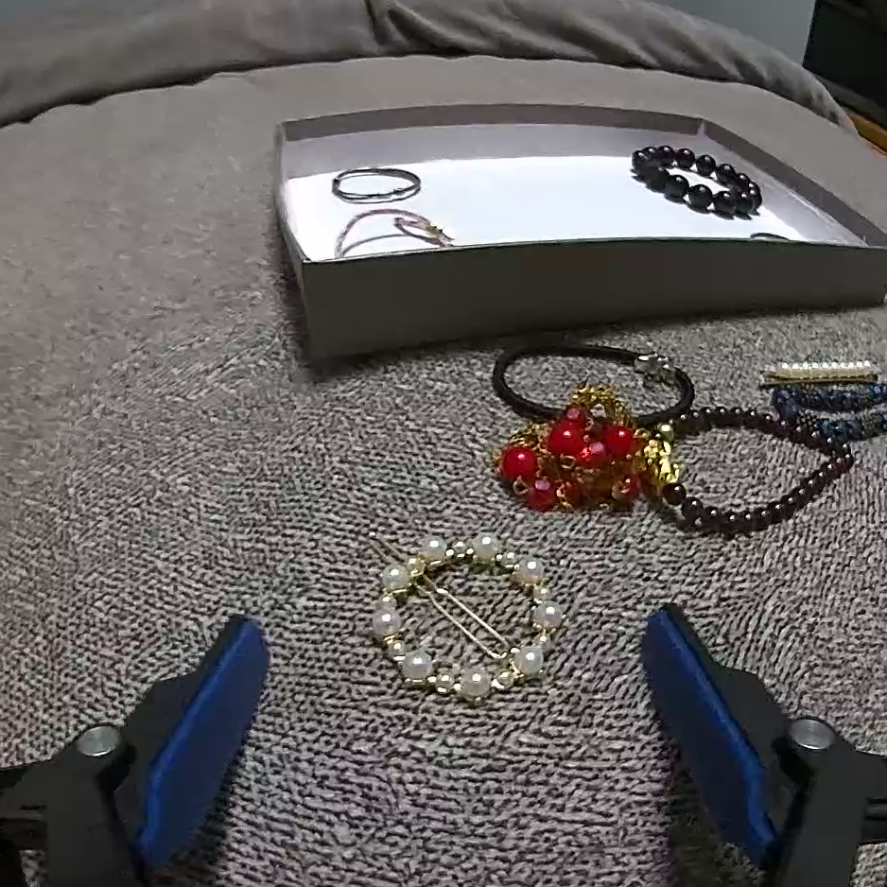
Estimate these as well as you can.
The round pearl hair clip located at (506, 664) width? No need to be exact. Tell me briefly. Around 41 millimetres, I'd say.
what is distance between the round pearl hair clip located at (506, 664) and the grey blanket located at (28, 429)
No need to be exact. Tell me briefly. About 174 millimetres apart.
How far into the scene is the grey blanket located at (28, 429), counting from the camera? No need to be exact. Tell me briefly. 162 millimetres or so.
